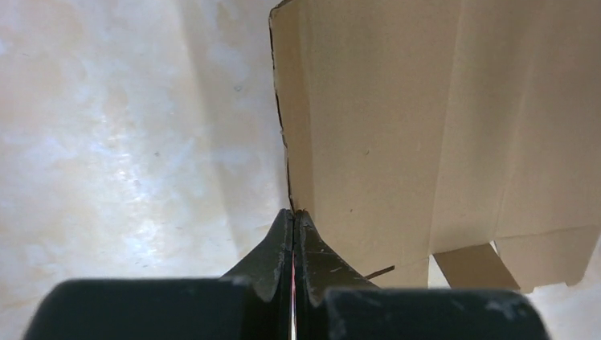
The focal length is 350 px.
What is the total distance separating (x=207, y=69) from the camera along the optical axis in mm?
197

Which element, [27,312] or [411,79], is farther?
[27,312]

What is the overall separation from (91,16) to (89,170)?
0.088m

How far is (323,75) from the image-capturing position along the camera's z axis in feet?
0.629

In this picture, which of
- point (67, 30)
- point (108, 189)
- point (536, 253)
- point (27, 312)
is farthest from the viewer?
point (536, 253)

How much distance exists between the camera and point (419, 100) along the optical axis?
0.682ft

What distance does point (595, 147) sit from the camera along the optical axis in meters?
0.238

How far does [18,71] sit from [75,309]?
0.711 feet

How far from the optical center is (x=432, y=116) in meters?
0.213

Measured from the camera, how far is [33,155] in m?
0.202

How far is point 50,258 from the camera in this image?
0.730 ft

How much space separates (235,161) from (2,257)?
0.165 m

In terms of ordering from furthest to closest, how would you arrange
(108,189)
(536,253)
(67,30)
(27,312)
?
(536,253), (27,312), (108,189), (67,30)

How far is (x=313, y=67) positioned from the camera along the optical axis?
0.622 feet

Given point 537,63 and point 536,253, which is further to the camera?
point 536,253

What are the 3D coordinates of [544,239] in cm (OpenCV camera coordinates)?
(18.2, 5.2, 25.8)

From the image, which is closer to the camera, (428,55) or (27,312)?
(428,55)

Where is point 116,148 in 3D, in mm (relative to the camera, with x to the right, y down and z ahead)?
(-110, -13, 205)

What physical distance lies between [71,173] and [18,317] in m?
0.118

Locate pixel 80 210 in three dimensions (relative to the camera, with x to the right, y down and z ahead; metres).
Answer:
(-0.139, 0.026, 0.215)

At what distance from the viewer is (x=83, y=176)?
20.9 cm

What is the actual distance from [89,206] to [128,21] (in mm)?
114

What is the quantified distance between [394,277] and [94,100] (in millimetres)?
227
